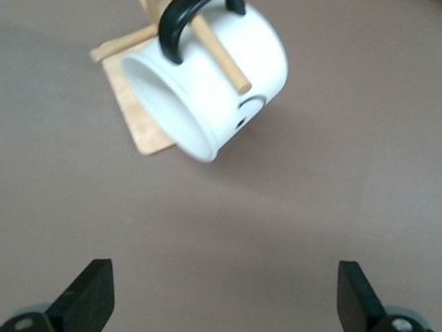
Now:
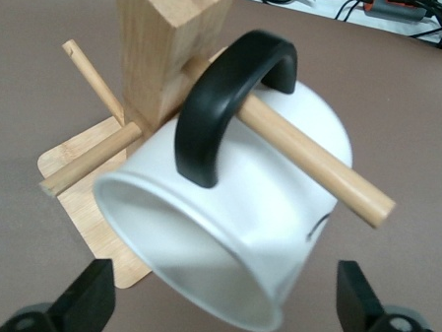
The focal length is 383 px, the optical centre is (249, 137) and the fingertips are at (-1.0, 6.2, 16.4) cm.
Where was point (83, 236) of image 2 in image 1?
[123, 110]
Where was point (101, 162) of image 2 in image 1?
[128, 47]
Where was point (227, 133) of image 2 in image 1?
[185, 34]
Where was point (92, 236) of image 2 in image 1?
[129, 111]
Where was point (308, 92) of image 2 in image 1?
[258, 18]
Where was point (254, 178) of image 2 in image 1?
[201, 64]
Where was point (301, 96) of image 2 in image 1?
[249, 20]
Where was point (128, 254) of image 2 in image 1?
[153, 129]
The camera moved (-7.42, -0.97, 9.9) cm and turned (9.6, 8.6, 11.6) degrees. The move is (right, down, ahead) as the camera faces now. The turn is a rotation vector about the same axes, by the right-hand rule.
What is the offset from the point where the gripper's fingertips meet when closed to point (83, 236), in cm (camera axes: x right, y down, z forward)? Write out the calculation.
In image 1: (123, 110)
Lens distortion: small
Corrected for the turn = (123, 110) rotated by (-9.6, -8.6, -11.6) degrees = (58, 208)
Shift in y = 208 - 236 = -28 px
Pixels from centre = 208 - 137 = 71 px
Depth = (focal length * move down - pixels from centre * move ahead) / shift = (383 * (-0.97) - 71 * 9.9) / (-28) = (-371.51 - 702.9) / (-28) = -1074.41 / (-28) = 38.4 cm
Right of the camera: about -16.8 cm
Down from the camera: about 10.0 cm
From the fingertips = (right, down, depth) - fingertips = (-16.8, 10.0, 38.4) - (-1.0, 6.2, 16.4) = (-15.8, 3.8, 22.0) cm
Between the fingers? no
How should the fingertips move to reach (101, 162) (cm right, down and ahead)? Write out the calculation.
In image 1: (128, 47)
Lens distortion: small
Corrected for the turn = (128, 47) rotated by (-9.6, -8.6, -11.6) degrees = (54, 142)
Shift in x = 54 - 101 = -47 px
Pixels from centre = 54 - 249 = -195 px
Depth = (focal length * move right - pixels from centre * move ahead) / shift = (383 * (-7.42) - (-195) * 9.9) / (-47) = (-2841.86 - (-1930.5)) / (-47) = -911.36 / (-47) = 19.4 cm
Right of the camera = (x - centre x) * depth / focal length = (101 - 249) * 19.4 / 383 = -7.5 cm
Down from the camera = (y - centre y) * depth / focal length = (162 - 137) * 19.4 / 383 = 1.3 cm
From the fingertips = (right, down, depth) - fingertips = (-7.5, 1.3, 19.4) - (-1.0, 6.2, 16.4) = (-6.5, -4.9, 3.0) cm
Between the fingers? no
